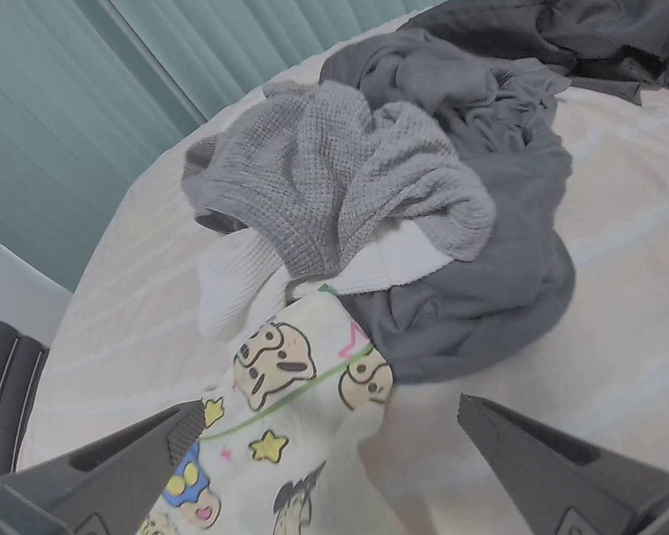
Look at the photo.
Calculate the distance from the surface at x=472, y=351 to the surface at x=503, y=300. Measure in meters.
0.028
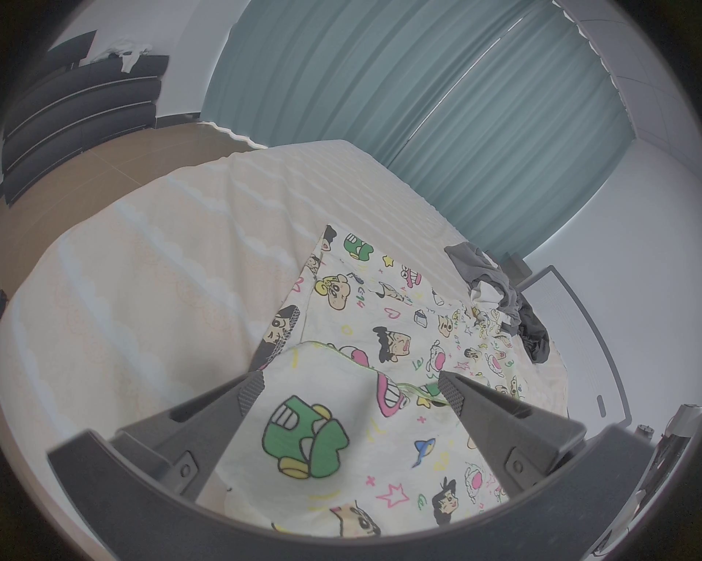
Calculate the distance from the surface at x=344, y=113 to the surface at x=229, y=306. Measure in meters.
1.493
